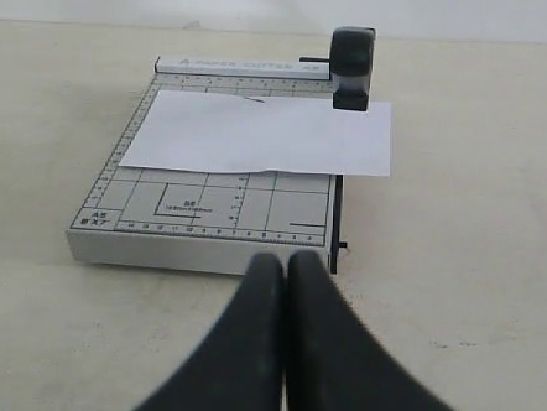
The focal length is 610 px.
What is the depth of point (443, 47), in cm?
66.4
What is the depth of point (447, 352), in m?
0.37
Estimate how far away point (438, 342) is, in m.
0.38
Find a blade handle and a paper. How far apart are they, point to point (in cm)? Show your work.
Blade handle: pixel (353, 68), depth ≈ 34.3 cm
Paper: pixel (266, 134), depth ≈ 48.5 cm
Offset in the image plane ≈ 6.5 cm
Depth offset = 48.5 - 34.3 = 14.2 cm
Straight-line distance = √(offset in the image plane² + depth offset²) = √(6.5² + 14.2²) = 15.6 cm
